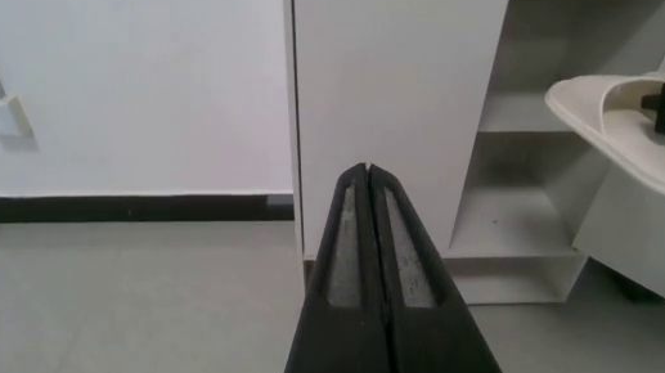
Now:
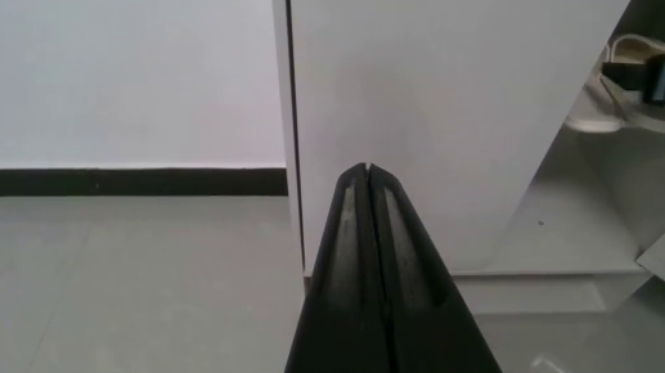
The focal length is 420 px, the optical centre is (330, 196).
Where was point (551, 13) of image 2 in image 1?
[455, 45]
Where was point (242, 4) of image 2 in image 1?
[260, 62]
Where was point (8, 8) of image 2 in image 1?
[89, 67]
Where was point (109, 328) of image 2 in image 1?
[141, 320]
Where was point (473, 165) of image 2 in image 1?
[425, 152]
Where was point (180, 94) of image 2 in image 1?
[208, 131]
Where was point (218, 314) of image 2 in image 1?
[232, 308]
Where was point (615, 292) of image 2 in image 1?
[561, 280]
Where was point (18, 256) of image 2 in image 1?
[63, 267]
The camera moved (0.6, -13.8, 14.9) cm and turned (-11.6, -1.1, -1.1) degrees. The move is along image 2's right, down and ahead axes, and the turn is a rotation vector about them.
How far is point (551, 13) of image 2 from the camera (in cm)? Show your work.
In image 1: (455, 45)
Lens distortion: small
With the camera's turn undone = (455, 45) rotated by (11.6, 1.1, 1.1) degrees = (481, -59)
Disparity in y = -59 − 13 = -72 px
Pixels from centre = -59 − 196 = -255 px
Depth = (focal length × move down − pixels from centre × move ahead) ÷ disparity = (420 × (-13.8) − (-255) × 14.9) ÷ (-72) = (-5796 − (-3799.5)) ÷ (-72) = -1996.5 ÷ (-72) = 27.7 cm
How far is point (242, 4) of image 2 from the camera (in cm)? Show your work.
In image 1: (260, 62)
Lens distortion: small
With the camera's turn undone = (260, 62) rotated by (11.6, 1.1, 1.1) degrees = (266, -40)
Disparity in y = -40 − 4 = -44 px
Pixels from centre = -40 − 196 = -236 px
Depth = (focal length × move down − pixels from centre × move ahead) ÷ disparity = (420 × (-13.8) − (-236) × 14.9) ÷ (-44) = (-5796 − (-3516.4)) ÷ (-44) = -2279.6 ÷ (-44) = 51.8 cm
